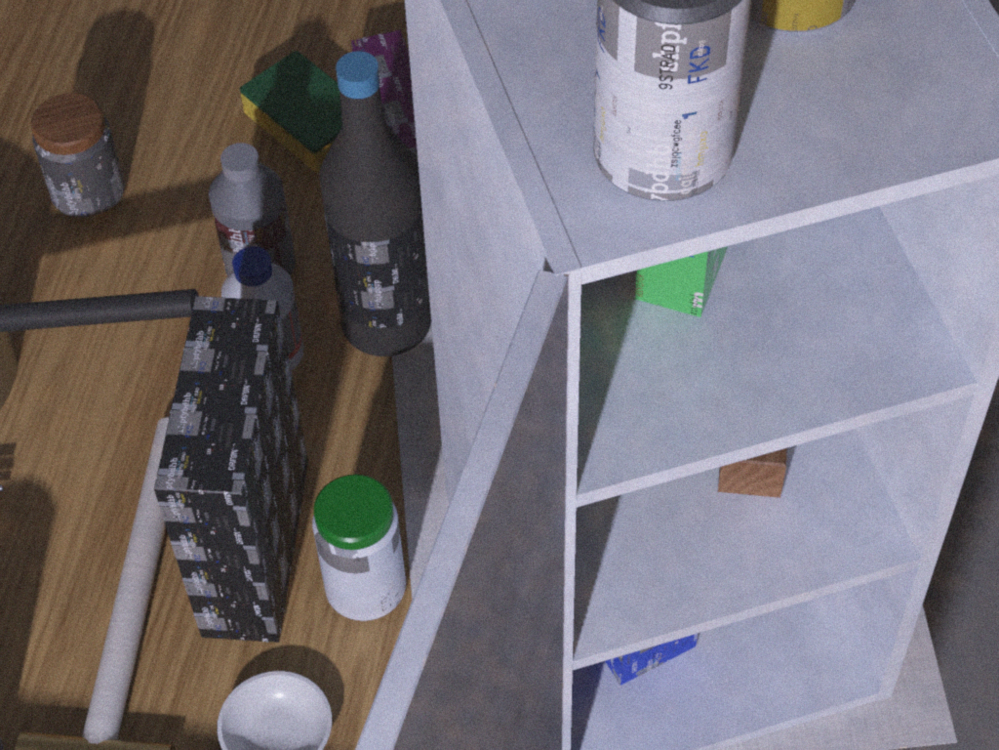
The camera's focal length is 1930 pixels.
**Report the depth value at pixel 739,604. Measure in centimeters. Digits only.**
122

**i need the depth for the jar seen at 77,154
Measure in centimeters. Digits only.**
162

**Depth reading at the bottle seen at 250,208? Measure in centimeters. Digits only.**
155

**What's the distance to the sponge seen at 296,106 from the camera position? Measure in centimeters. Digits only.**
171

